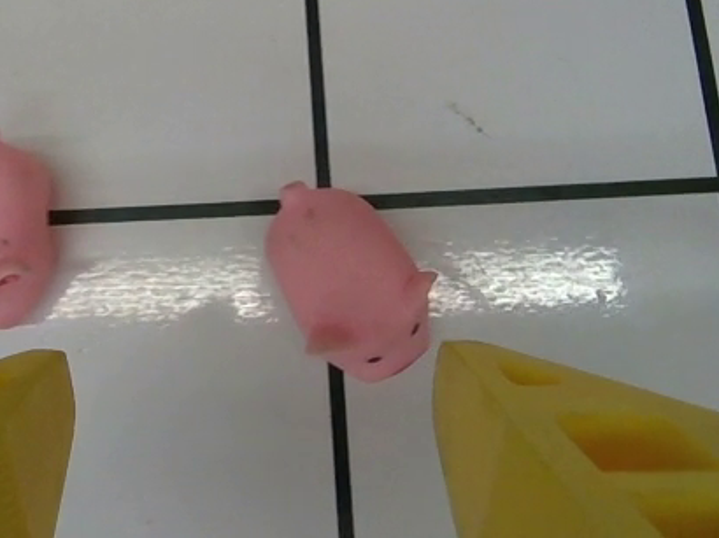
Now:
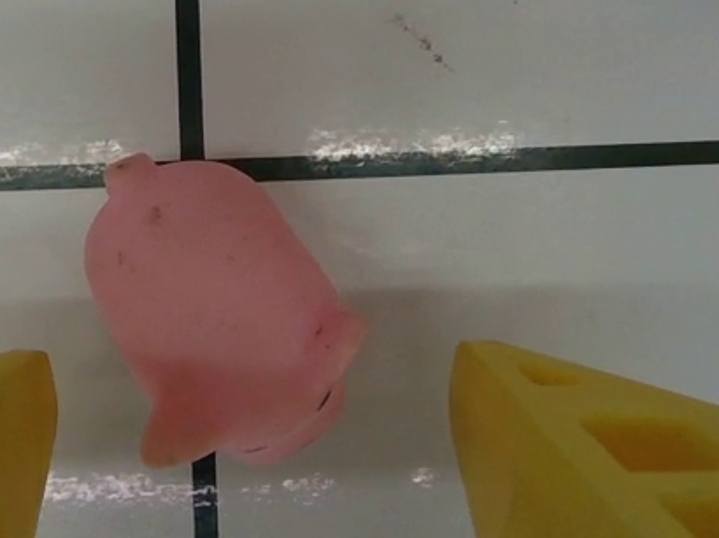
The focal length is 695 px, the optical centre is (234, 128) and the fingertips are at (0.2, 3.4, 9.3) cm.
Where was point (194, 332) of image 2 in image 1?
[335, 280]
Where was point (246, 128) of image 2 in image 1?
[360, 179]
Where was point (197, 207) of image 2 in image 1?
[334, 210]
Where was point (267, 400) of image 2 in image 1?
[379, 322]
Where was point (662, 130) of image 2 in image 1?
[637, 172]
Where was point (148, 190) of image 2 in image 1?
[305, 199]
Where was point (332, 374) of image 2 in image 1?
[417, 307]
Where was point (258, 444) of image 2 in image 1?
[376, 353]
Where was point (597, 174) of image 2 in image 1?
[594, 202]
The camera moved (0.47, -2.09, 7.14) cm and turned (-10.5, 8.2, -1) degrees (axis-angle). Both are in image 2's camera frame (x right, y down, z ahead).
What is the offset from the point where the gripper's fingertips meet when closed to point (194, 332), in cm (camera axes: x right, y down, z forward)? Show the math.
Match in image 1: (335, 280)
Lens distortion: small
Corrected for the turn = (335, 280) rotated by (10.5, -8.2, 1) degrees = (232, 150)
Shift in y = 150 - 332 = -182 px
Pixels from centre = 150 - 128 = 22 px
Depth = (focal length × move down - pixels from centre × move ahead) / shift = (695 × (-2.09) - 22 × 7.14) / (-182) = (-1452.55 - 157.08) / (-182) = -1609.63 / (-182) = 8.8 cm
Right of the camera = (x - centre x) × depth / focal length = (194 - 234) × 8.8 / 695 = -0.5 cm
Down from the camera = (y - centre y) × depth / focal length = (332 - 128) × 8.8 / 695 = 2.6 cm
Offset = (right, down, depth) - fingertips = (-0.5, 2.6, 8.8) - (0.2, 3.4, 9.3) = (-0.7, -0.8, -0.5) cm
Is that point where the fingertips would close? yes
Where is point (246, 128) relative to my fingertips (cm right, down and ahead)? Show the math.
Match in image 1: (360, 179)
Lens distortion: small
Corrected for the turn = (360, 179) rotated by (10.5, -8.2, 1) degrees = (259, 53)
Shift in y = 53 - 128 = -75 px
Pixels from centre = 53 - 128 = -75 px
Depth = (focal length × move down - pixels from centre × move ahead) / shift = (695 × (-2.09) - (-75) × 7.14) / (-75) = (-1452.55 - (-535.5)) / (-75) = -917.05 / (-75) = 12.2 cm
Right of the camera = (x - centre x) × depth / focal length = (246 - 234) × 12.2 / 695 = 0.2 cm
Down from the camera = (y - centre y) × depth / focal length = (128 - 128) × 12.2 / 695 = 0.0 cm
Offset = (right, down, depth) - fingertips = (0.2, 0.0, 12.2) - (0.2, 3.4, 9.3) = (0.0, -3.4, 2.9) cm
Is that point where the fingertips would close? no
